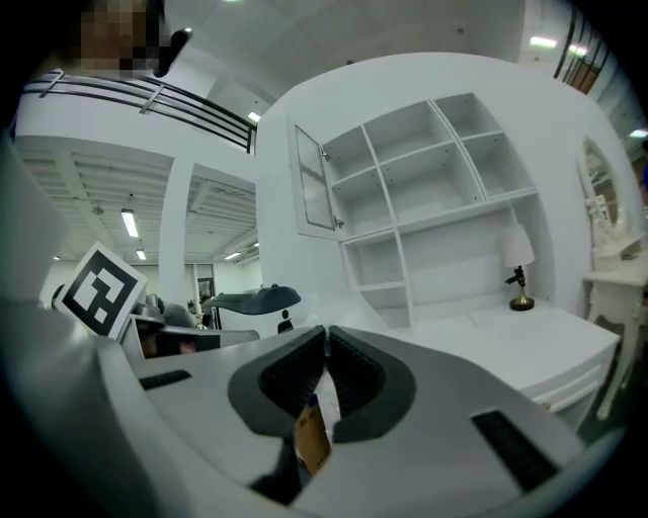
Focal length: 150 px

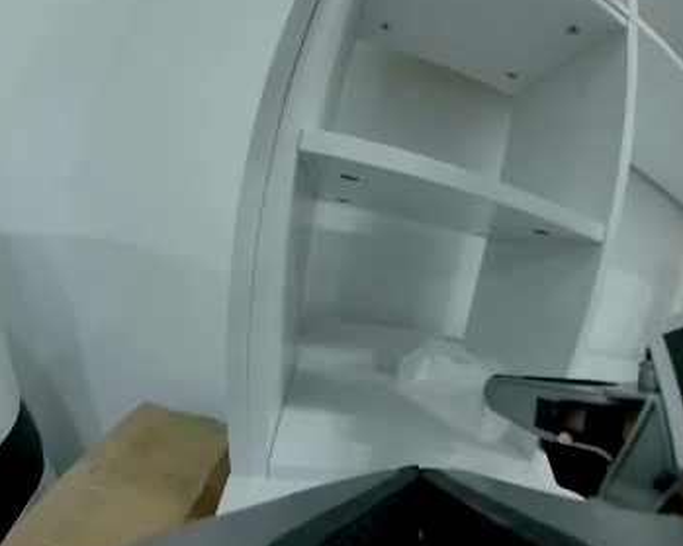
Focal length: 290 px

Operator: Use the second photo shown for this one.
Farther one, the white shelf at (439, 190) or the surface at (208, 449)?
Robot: the surface at (208, 449)
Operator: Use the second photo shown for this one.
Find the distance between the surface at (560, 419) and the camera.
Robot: approx. 121 mm
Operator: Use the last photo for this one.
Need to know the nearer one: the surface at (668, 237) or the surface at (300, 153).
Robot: the surface at (300, 153)
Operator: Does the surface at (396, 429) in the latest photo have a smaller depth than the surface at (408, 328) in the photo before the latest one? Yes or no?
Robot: yes
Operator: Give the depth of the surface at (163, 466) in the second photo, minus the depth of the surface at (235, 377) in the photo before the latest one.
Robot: 261 mm
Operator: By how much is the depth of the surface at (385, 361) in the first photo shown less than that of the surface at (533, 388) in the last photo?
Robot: 87 mm
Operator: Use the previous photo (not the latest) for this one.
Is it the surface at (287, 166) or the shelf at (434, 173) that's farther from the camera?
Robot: the surface at (287, 166)
